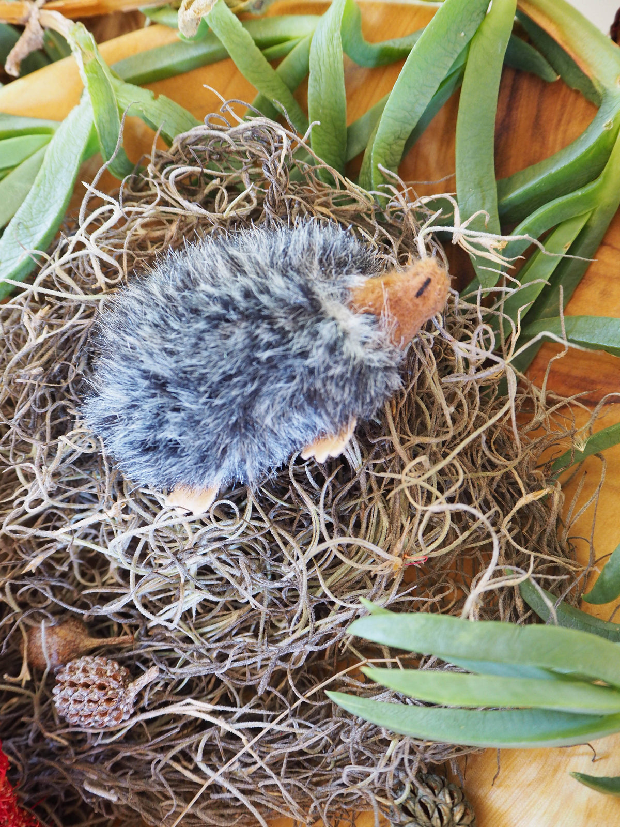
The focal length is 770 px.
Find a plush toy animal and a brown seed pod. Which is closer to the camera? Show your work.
Plush toy animal: at (250, 355), depth: about 19.9 cm
Brown seed pod: at (64, 643), depth: about 23.3 cm
Compare the depths: 19.9 < 23.3
Closer: plush toy animal
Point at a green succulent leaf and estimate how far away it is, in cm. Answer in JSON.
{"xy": [100, 99], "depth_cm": 23.1}
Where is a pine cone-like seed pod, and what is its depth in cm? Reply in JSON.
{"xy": [97, 692], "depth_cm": 22.2}
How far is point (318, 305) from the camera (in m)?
0.199
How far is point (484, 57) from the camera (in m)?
0.225
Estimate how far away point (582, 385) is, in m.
0.244
